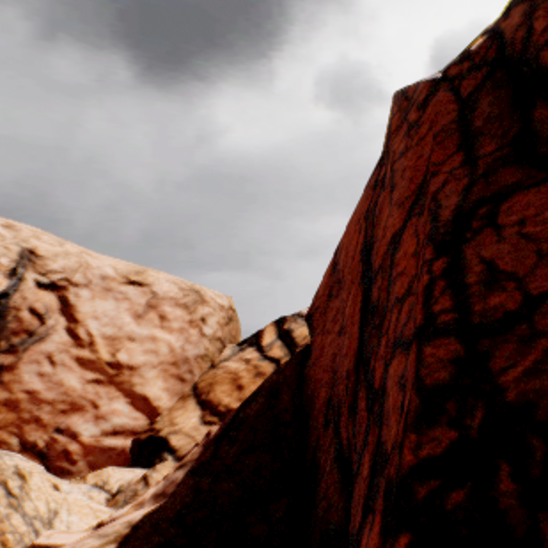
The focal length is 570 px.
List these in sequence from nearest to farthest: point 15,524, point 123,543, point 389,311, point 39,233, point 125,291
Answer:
point 389,311 < point 123,543 < point 15,524 < point 125,291 < point 39,233

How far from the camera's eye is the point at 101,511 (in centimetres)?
2858

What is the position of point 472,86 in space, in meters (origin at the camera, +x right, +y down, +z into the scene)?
(2.99, -2.77, 8.39)

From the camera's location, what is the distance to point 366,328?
9047 millimetres

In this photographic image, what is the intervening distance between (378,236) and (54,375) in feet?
110

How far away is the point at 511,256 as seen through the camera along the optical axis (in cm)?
576

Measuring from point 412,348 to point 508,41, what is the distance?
479cm

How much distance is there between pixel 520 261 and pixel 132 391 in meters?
36.8

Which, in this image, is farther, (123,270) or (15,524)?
(123,270)

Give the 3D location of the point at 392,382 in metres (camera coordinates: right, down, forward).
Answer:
(1.47, 1.34, 6.71)

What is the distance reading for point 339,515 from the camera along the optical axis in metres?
8.94

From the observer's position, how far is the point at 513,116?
724 cm

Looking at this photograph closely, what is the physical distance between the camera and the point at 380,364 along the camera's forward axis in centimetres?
757

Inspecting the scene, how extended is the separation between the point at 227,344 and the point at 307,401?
1311 inches

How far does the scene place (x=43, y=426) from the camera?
1458 inches

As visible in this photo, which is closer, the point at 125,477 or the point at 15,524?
the point at 15,524

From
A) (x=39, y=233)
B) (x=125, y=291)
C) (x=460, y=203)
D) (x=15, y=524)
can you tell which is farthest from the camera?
(x=39, y=233)

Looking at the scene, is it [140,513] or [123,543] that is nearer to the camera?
[123,543]

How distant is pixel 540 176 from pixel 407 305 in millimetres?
2180

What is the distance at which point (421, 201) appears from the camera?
7.99 meters

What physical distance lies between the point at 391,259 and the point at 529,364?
11.8ft

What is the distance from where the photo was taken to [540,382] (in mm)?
4674

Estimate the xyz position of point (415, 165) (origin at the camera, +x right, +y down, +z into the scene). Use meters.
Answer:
(2.24, -1.65, 8.77)
